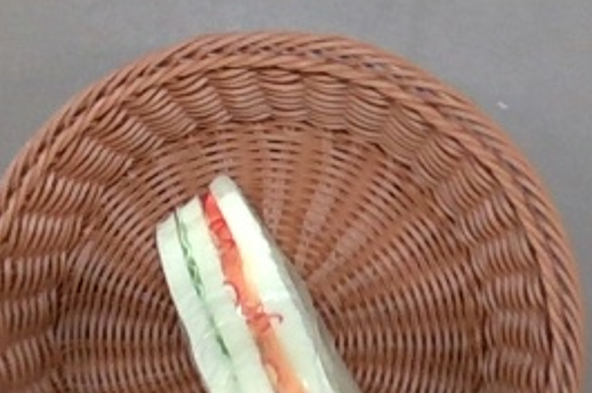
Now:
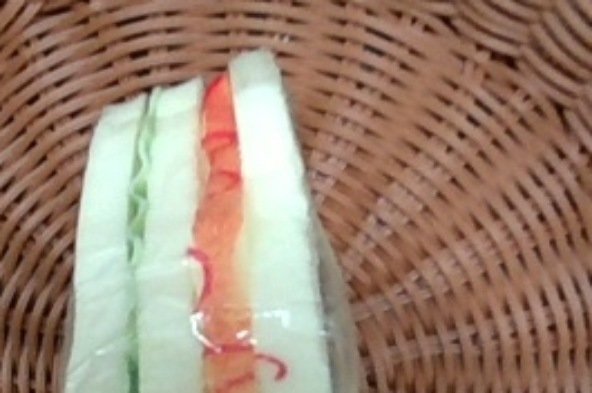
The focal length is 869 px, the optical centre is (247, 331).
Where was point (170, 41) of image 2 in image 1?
[174, 180]
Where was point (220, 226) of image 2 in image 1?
[233, 267]
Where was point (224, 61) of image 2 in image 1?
[205, 182]
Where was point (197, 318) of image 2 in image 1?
[239, 309]
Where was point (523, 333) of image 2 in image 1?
[398, 261]
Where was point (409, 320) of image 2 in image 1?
[339, 274]
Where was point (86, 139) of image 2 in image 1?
[149, 242]
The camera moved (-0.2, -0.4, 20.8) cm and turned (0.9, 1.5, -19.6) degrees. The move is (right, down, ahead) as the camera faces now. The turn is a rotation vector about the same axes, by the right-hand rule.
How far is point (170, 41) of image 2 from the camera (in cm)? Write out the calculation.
In image 1: (174, 180)
Lens distortion: small
Without the rotation = (174, 180) rotated by (-0.9, -1.5, 19.6) degrees = (204, 174)
Shift in y = 174 - 41 = 133 px
Pixels from centre = 174 - 331 = -157 px
Depth = (focal length * move down - pixels from centre * move ahead) / shift = (869 * (-0.4) - (-157) * 20.8) / 133 = (-347.6 - (-3265.6)) / 133 = 2918 / 133 = 21.9 cm
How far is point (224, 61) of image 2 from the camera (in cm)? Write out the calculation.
In image 1: (205, 182)
Lens distortion: small
Without the rotation = (205, 182) rotated by (-0.9, -1.5, 19.6) degrees = (233, 186)
Shift in y = 186 - 61 = 125 px
Pixels from centre = 186 - 331 = -145 px
Depth = (focal length * move down - pixels from centre * move ahead) / shift = (869 * (-0.4) - (-145) * 20.8) / 125 = (-347.6 - (-3016)) / 125 = 2668.4 / 125 = 21.3 cm
